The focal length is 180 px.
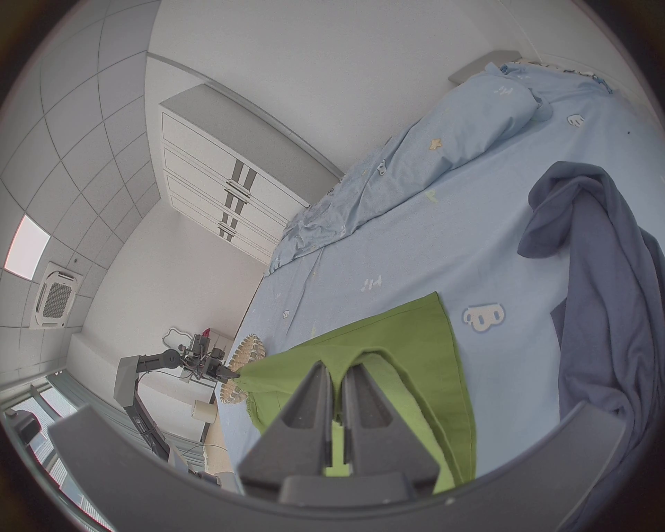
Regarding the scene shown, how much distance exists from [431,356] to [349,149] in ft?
5.231

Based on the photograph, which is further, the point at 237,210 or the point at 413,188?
the point at 237,210

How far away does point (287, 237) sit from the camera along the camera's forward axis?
3.231ft

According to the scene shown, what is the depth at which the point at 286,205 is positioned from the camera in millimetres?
1419

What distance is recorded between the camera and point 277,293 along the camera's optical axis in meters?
0.884

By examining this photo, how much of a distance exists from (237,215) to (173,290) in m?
2.337

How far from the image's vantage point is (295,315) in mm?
583

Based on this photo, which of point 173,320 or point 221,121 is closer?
point 221,121

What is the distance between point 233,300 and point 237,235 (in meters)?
1.635

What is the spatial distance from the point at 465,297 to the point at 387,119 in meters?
1.399

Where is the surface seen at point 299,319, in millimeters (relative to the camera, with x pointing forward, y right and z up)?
(548, -101, -164)

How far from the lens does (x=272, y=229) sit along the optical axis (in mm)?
1771

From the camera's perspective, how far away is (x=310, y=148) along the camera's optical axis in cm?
140.6

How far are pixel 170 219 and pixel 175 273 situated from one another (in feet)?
3.449

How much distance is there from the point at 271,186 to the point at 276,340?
114.1 cm

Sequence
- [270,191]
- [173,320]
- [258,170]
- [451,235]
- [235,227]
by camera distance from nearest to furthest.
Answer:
[451,235] < [258,170] < [270,191] < [235,227] < [173,320]

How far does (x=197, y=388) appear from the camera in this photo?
2433mm

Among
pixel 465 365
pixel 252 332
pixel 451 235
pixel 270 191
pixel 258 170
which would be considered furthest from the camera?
pixel 270 191

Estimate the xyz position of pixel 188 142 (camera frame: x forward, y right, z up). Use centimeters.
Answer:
(101.0, -114.1, 99.7)

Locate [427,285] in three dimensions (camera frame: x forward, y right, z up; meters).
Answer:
(0.260, 0.150, -0.028)

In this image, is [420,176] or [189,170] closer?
[420,176]

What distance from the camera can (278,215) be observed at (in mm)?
1562

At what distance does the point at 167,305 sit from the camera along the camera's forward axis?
8.366 ft
